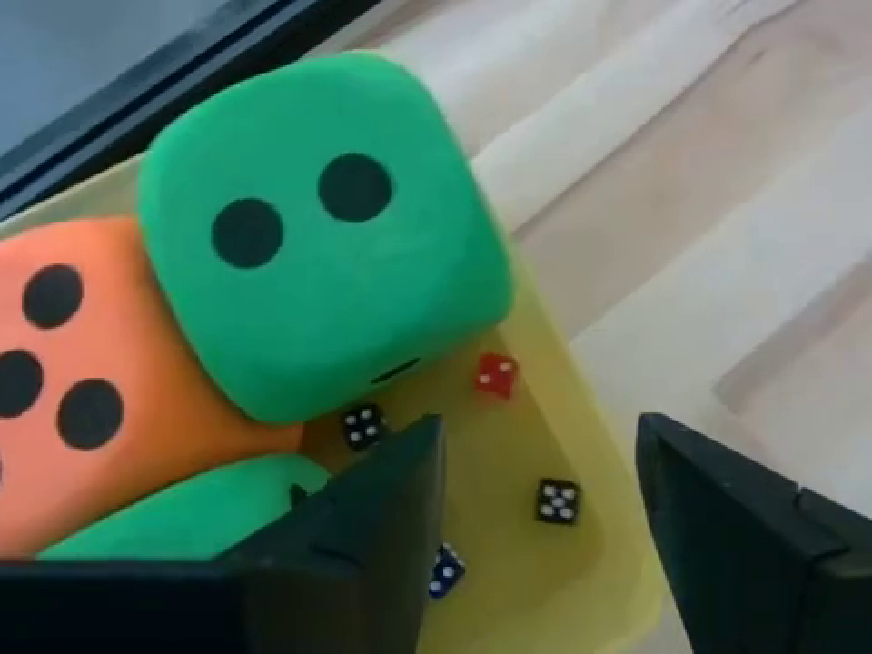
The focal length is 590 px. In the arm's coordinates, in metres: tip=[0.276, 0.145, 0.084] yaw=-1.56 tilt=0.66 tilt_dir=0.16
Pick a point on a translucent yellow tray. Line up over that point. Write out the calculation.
Translucent yellow tray: pixel (611, 535)
Going straight down, the gripper lands at: (555, 472)
Gap right in the image: about 0.018 m
Gap up in the image: about -0.020 m
Image right, in the arm's axes = (cos(yaw), sin(yaw)) = (cos(-1.56), sin(-1.56)) = (0.011, -1.000)
Image up, in the arm's axes = (-sin(yaw), cos(yaw)) = (1.000, 0.011)
Move = gap right * image right + gap up * image up = 0.018 * (0.011, -1.000) + (-0.020) * (1.000, 0.011) = (-0.020, -0.018) m
Goal = tip + move = (0.276, 0.145) + (-0.020, -0.018) = (0.256, 0.127) m
Length of the move = sqrt((-0.020)^2 + (-0.018)^2) = 0.027 m
Lined up already (within 0.02 m)? 0.027 >= 0.02, so no
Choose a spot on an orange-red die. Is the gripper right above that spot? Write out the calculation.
Orange-red die: pixel (22, 371)
Going straight down, the gripper lands at: (555, 472)
Gap right in the image: about -0.129 m
Gap up in the image: about 0.019 m
Image right, in the arm's axes = (cos(yaw), sin(yaw)) = (cos(-1.56), sin(-1.56)) = (0.011, -1.000)
Image up, in the arm's axes = (-sin(yaw), cos(yaw)) = (1.000, 0.011)
Move = gap right * image right + gap up * image up = -0.129 * (0.011, -1.000) + 0.019 * (1.000, 0.011) = (0.018, 0.129) m
Goal = tip + move = (0.276, 0.145) + (0.018, 0.129) = (0.294, 0.274) m
Length of the move = sqrt(0.018^2 + 0.129^2) = 0.130 m
Lined up (within 0.02 m)? 0.130 >= 0.02, so no
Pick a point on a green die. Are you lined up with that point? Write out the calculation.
Green die: pixel (324, 229)
Going straight down, the gripper lands at: (555, 472)
Gap right in the image: about -0.051 m
Gap up in the image: about 0.051 m
Image right, in the arm's axes = (cos(yaw), sin(yaw)) = (cos(-1.56), sin(-1.56)) = (0.011, -1.000)
Image up, in the arm's axes = (-sin(yaw), cos(yaw)) = (1.000, 0.011)
Move = gap right * image right + gap up * image up = -0.051 * (0.011, -1.000) + 0.051 * (1.000, 0.011) = (0.050, 0.052) m
Goal = tip + move = (0.276, 0.145) + (0.050, 0.052) = (0.326, 0.197) m
Length of the move = sqrt(0.050^2 + 0.052^2) = 0.072 m
Lined up (within 0.02 m)? 0.072 >= 0.02, so no
